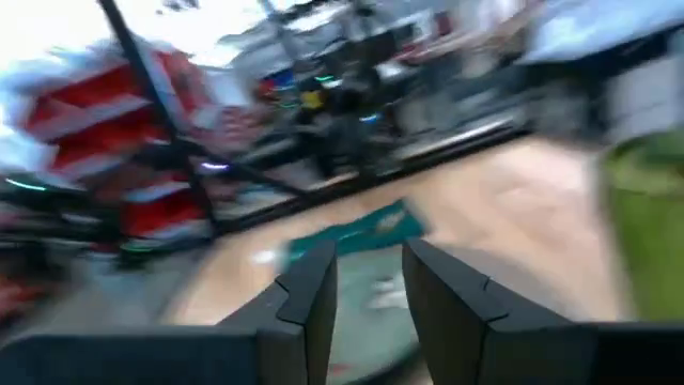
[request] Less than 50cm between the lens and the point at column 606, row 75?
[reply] No
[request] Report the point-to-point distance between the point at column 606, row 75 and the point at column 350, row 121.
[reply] I'd say 114.6cm.
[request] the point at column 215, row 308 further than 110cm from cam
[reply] No
